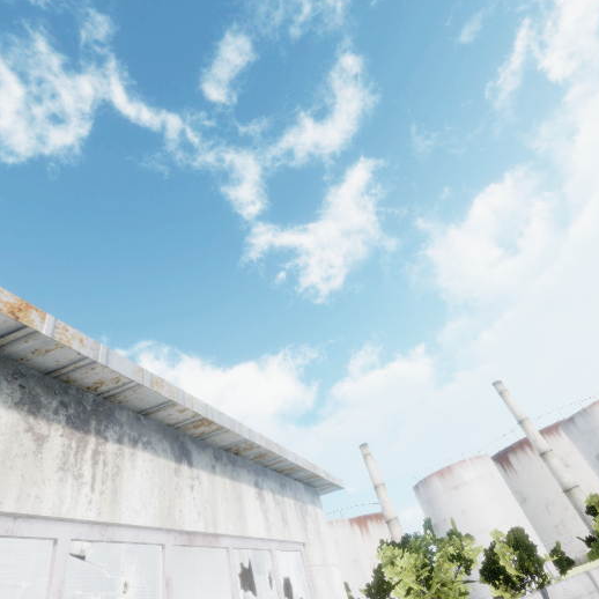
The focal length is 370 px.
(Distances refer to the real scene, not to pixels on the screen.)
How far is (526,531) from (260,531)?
60.5 m

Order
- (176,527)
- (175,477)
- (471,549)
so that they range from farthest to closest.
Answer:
(471,549) → (175,477) → (176,527)

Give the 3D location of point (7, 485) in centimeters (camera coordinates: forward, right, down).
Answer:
(241, -179, 114)

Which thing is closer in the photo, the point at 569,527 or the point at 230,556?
the point at 230,556

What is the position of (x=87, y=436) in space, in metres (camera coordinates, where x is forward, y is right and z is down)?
(3.11, -1.71, 1.10)

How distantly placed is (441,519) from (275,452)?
58883 millimetres

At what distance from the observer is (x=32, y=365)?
9.49 feet

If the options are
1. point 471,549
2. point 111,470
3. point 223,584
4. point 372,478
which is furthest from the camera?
point 372,478

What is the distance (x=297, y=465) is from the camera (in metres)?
6.17

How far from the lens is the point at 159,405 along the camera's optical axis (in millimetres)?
3728

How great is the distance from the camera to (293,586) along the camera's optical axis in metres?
6.89

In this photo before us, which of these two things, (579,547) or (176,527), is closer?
(176,527)

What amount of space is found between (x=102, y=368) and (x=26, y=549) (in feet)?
21.4

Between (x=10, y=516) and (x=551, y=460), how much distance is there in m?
63.7

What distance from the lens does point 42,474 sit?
264 centimetres

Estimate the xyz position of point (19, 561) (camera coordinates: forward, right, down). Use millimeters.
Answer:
(6997, -4967, 4645)

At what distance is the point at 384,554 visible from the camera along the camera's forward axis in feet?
96.1

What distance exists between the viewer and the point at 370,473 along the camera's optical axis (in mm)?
59677

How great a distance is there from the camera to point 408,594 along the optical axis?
27.9 meters

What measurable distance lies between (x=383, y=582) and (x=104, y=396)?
34350 mm

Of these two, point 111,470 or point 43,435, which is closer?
point 43,435

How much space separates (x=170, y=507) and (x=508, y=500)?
6236 cm

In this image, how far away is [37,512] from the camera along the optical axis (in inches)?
98.5
